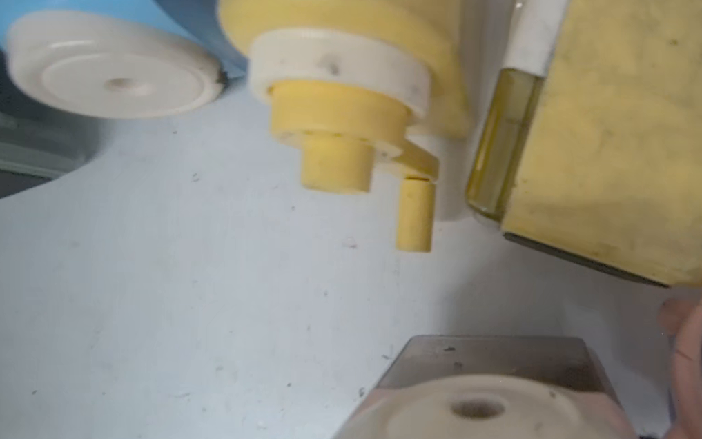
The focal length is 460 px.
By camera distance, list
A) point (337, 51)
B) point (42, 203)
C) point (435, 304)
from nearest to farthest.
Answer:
1. point (337, 51)
2. point (435, 304)
3. point (42, 203)

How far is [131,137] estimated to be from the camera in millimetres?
181

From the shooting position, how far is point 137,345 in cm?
17.5

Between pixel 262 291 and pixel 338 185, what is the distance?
0.084m

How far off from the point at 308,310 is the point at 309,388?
23 mm

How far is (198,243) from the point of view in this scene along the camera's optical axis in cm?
17.3

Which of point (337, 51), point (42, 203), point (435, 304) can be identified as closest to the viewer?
point (337, 51)

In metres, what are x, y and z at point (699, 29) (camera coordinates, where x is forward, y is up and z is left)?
(0.095, 0.042, -0.082)

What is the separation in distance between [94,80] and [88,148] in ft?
0.165

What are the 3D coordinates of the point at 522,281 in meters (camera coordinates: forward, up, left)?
(0.144, -0.019, -0.057)

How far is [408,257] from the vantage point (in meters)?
0.154

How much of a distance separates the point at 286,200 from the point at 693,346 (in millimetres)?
125

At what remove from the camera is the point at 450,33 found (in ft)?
0.283

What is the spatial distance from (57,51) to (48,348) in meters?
0.103

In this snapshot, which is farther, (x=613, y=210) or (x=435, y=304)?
(x=435, y=304)

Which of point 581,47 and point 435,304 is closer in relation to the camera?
point 581,47

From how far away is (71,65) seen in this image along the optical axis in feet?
0.424

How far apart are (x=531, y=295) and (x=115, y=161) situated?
152mm

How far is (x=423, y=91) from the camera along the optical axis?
0.298ft

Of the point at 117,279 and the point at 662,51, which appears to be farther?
the point at 117,279

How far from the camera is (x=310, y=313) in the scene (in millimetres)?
161

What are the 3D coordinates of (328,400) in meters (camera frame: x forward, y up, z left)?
(0.158, -0.055, 0.006)

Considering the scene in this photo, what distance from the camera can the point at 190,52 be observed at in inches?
5.34
